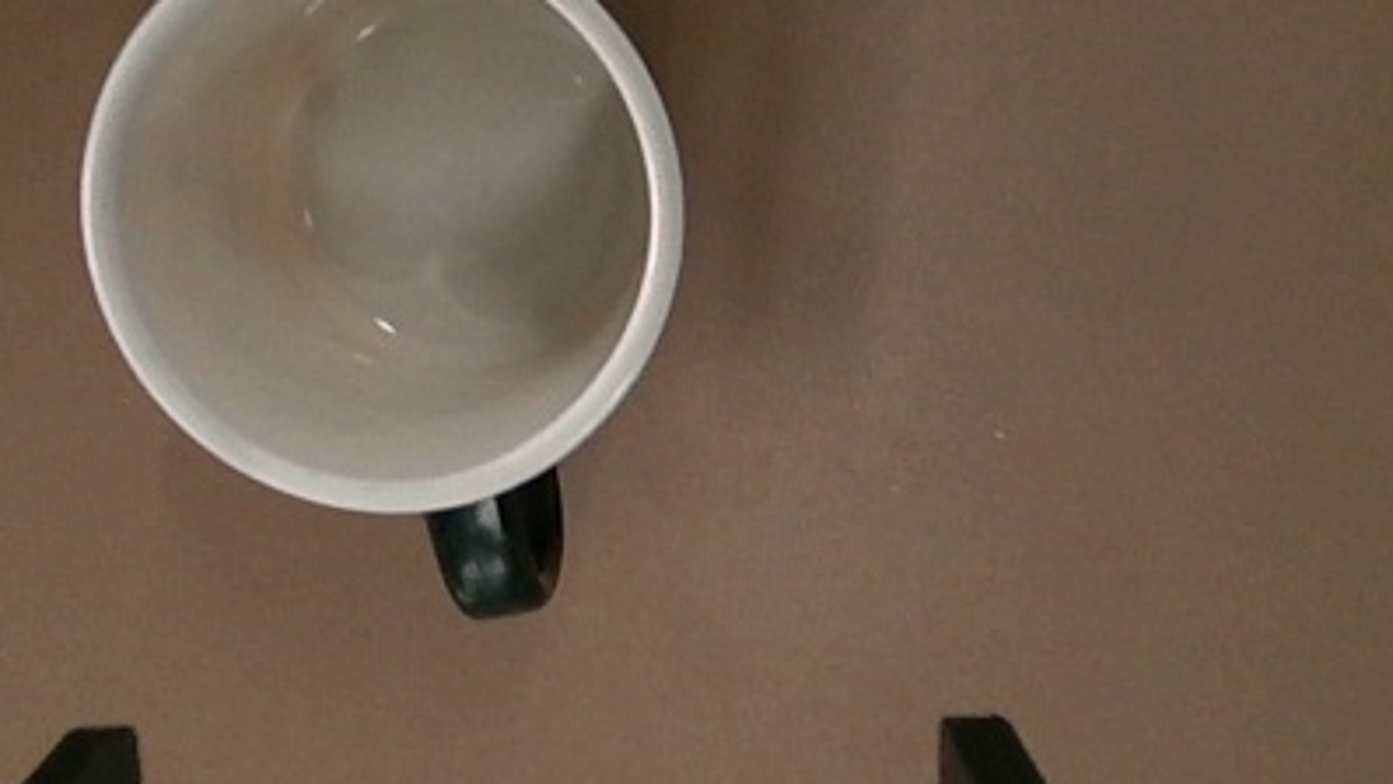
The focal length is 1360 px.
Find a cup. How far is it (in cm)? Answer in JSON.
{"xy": [383, 169], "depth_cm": 29.5}
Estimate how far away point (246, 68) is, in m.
0.26
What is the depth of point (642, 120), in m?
0.21
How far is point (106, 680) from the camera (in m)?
0.31
